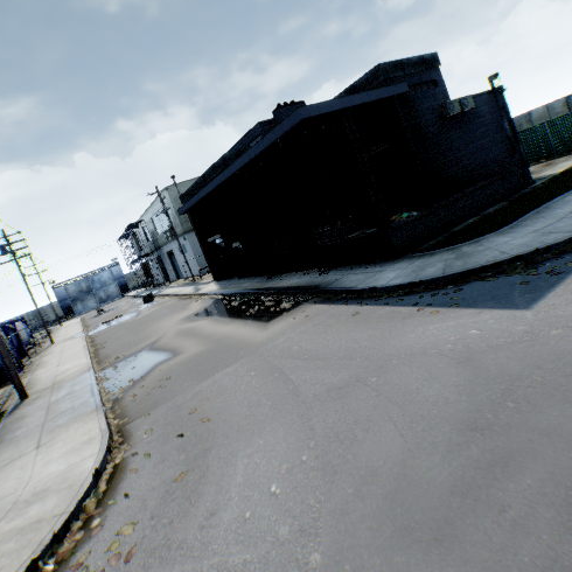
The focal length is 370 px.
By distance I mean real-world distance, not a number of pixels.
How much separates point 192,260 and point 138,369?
2805cm

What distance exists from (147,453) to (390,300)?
6.67m

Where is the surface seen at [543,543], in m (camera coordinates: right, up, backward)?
(1.96, -1.96, -3.25)

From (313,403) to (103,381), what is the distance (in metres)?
9.40

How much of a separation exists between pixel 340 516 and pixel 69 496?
4463 mm

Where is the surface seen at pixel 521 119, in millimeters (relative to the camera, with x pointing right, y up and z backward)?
(18498, 13291, -30317)

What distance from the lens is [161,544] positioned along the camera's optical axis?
4581 millimetres

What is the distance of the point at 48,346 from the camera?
29088mm

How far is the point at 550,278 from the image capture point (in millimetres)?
7869

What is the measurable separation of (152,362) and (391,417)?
9693mm

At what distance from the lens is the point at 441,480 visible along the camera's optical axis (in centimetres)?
413

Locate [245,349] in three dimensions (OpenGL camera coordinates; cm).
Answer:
(-116, -174, -1050)

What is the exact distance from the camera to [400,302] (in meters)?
9.61

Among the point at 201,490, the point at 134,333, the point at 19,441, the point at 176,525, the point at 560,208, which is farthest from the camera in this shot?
the point at 134,333

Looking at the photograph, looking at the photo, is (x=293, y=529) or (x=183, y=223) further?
(x=183, y=223)

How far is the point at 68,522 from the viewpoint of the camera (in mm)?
5408

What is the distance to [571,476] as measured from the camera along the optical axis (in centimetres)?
371

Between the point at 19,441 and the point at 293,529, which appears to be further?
the point at 19,441

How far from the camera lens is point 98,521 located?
5417mm

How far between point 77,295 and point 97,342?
47.7 meters

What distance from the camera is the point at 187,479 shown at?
565 centimetres

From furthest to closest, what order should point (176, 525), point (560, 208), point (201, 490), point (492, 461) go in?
point (560, 208)
point (201, 490)
point (176, 525)
point (492, 461)
